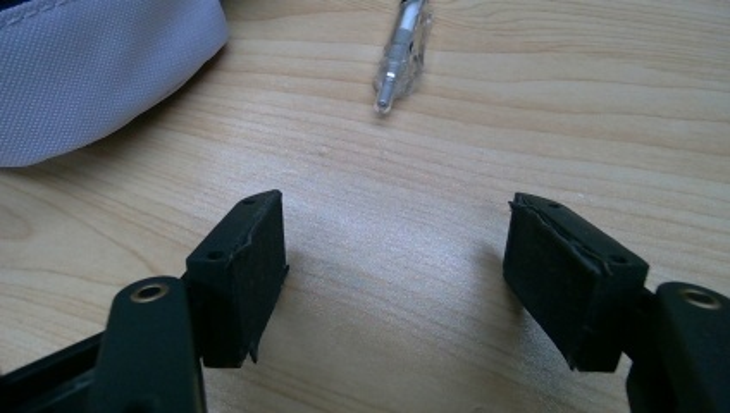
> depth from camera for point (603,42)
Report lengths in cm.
15.3 cm
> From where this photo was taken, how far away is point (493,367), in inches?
3.7 in
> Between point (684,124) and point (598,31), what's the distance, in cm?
5.3 cm
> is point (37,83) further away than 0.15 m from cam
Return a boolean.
false
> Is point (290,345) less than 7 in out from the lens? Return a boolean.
true
